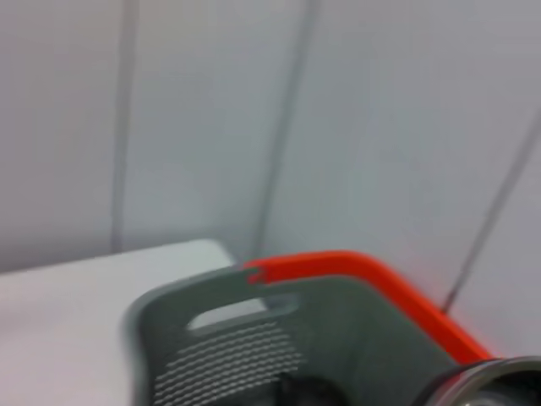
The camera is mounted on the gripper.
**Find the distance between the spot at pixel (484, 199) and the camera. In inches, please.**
Around 16.1 in

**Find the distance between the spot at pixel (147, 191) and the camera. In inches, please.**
Around 29.8 in

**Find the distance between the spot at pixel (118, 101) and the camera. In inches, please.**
Around 26.2 in

